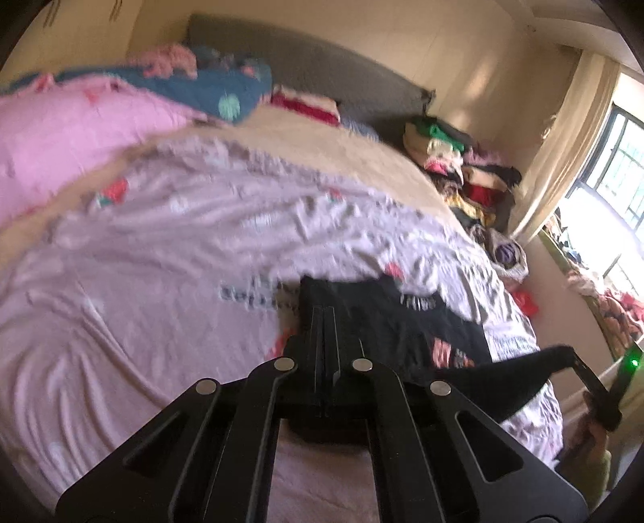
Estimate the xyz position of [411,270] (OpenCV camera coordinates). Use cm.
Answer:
(19.6, 3.2, 51.8)

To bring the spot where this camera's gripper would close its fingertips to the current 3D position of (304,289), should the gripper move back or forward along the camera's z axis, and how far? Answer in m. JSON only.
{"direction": "forward", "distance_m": 0.195}

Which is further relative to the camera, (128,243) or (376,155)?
(376,155)

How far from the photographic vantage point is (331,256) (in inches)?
16.95

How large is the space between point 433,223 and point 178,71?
1.002m

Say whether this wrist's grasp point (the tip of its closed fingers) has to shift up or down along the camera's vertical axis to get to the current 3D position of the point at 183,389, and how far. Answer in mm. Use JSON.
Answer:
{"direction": "down", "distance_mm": 96}

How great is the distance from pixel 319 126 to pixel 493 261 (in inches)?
55.50

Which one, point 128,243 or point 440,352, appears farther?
point 440,352

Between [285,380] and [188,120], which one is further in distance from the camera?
[188,120]

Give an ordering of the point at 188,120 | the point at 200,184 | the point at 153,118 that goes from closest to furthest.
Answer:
the point at 200,184, the point at 153,118, the point at 188,120

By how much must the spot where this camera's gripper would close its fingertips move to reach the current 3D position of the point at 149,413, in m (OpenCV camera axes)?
(-0.158, 0.110, 0.022)

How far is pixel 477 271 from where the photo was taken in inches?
26.96

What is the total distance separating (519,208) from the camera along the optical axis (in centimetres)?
146.9

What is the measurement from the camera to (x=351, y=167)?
924 millimetres

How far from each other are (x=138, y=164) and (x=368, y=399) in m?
0.575

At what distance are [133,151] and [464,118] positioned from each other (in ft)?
8.697

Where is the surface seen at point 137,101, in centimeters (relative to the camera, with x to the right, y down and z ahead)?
(-47.3, -40.1, 41.1)

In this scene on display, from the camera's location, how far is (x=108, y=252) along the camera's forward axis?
0.794ft

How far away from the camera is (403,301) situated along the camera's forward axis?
40.6cm

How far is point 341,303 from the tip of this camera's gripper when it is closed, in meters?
0.213

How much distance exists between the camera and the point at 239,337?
261mm

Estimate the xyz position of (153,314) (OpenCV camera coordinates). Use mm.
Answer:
(-189, 65, 229)

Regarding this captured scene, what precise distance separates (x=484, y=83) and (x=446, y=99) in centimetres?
52.9

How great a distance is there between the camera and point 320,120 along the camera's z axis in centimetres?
142.6

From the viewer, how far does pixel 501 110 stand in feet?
5.797

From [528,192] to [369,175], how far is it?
1533mm

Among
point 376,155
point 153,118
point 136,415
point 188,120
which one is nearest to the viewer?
point 136,415
